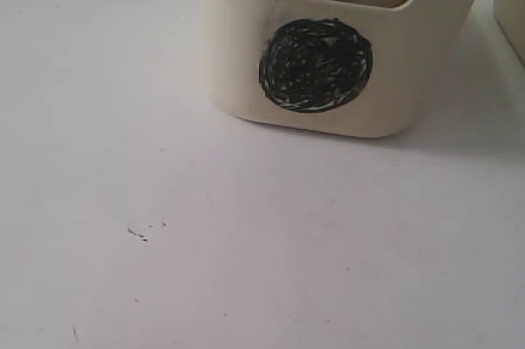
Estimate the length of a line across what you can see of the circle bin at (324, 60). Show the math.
True size: about 11.1 cm
Opposite edges: (207, 63), (442, 63)
Size in pixels = 442 - 207 = 235 px
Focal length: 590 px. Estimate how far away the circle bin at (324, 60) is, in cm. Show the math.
Depth = focal length * true size / size in pixels = 590 * 11.1 / 235 = 27.9 cm
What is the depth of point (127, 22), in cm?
38.4
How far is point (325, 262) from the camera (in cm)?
26.1
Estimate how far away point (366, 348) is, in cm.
23.4
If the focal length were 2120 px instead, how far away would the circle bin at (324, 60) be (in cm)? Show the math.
Depth = focal length * true size / size in pixels = 2120 * 11.1 / 235 = 100.1 cm
